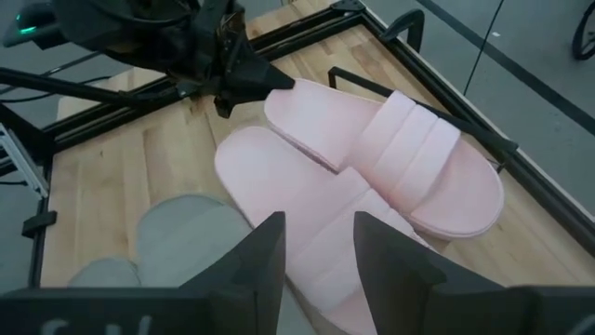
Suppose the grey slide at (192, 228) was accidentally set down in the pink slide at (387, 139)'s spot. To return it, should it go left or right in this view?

left

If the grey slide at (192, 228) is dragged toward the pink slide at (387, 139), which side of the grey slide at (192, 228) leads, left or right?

right

